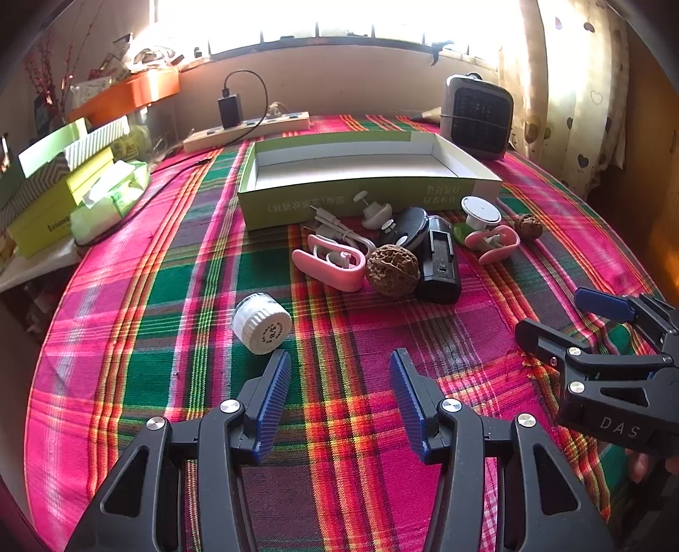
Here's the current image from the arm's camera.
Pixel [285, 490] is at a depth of 8.6 centimetres.
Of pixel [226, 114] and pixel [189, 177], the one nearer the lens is pixel [189, 177].
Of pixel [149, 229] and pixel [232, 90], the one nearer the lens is pixel [149, 229].
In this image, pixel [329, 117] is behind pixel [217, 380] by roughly 37.9 centimetres.
